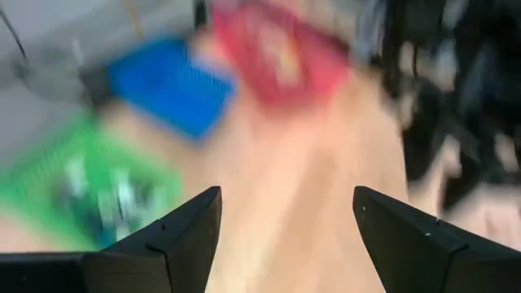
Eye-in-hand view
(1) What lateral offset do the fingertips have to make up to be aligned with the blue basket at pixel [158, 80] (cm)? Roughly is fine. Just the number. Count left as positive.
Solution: 18
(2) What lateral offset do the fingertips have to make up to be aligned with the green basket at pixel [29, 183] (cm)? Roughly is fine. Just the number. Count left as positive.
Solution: 26
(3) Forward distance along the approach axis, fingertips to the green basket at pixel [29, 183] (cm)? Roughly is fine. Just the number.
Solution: 15
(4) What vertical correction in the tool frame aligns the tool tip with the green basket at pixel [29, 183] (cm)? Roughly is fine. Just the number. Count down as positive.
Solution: 7
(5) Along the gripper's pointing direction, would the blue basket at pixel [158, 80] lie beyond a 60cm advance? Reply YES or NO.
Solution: NO
